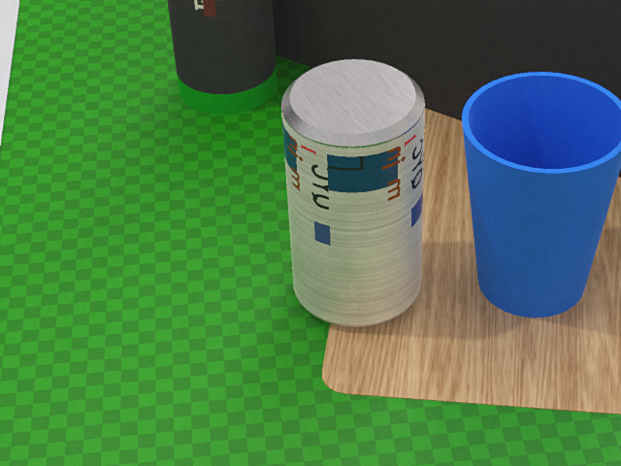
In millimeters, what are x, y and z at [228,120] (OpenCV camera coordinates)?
(-49, -67, 820)

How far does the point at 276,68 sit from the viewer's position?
839 mm

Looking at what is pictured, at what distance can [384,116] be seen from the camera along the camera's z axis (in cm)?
61.3

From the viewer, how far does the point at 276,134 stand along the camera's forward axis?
809 mm

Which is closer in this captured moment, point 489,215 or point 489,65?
point 489,215

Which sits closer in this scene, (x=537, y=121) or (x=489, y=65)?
(x=537, y=121)

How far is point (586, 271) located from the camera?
26.63 inches

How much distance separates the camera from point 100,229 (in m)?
0.75

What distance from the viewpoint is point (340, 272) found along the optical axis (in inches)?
25.85

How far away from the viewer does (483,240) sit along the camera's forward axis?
26.23 inches

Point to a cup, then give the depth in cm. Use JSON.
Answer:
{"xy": [537, 206], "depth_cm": 62.6}

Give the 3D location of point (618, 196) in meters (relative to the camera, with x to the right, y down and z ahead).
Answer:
(0.170, -0.020, 0.753)

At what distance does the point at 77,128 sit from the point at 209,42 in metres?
0.10

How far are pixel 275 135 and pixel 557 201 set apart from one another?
0.763ft

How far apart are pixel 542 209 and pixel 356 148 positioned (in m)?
0.09

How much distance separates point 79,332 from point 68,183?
0.397ft

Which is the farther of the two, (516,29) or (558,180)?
(516,29)

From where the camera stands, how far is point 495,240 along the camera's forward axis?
65.6cm
